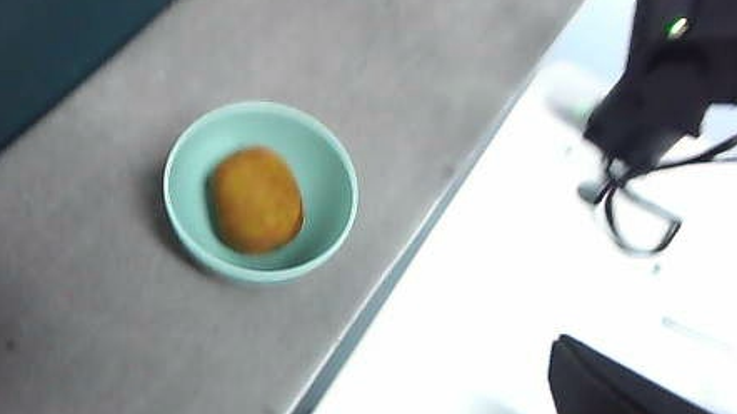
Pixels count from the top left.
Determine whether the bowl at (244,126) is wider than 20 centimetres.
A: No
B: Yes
A
